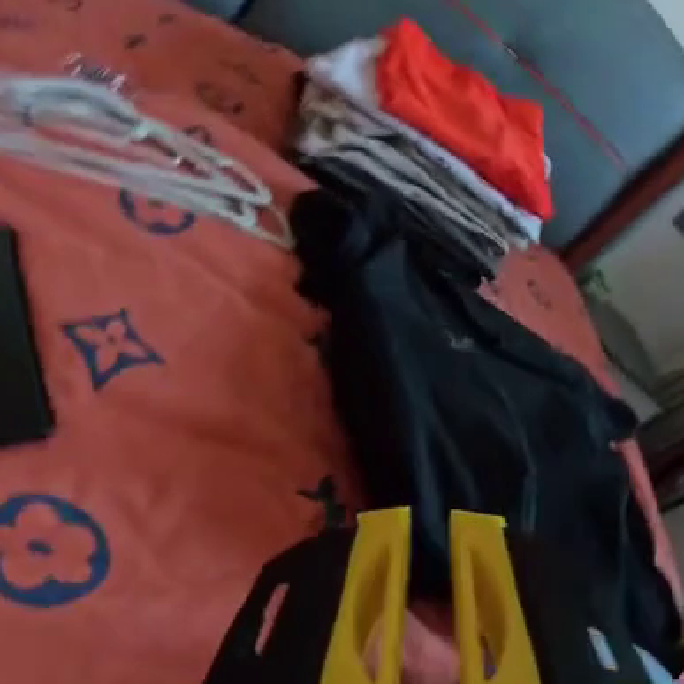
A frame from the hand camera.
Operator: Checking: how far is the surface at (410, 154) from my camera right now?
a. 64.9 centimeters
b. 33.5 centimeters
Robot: a
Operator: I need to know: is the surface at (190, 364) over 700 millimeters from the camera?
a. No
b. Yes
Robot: a
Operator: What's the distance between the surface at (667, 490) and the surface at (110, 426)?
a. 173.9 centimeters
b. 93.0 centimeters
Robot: a
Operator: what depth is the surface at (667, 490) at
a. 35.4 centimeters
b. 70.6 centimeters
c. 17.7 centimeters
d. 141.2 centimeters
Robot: d
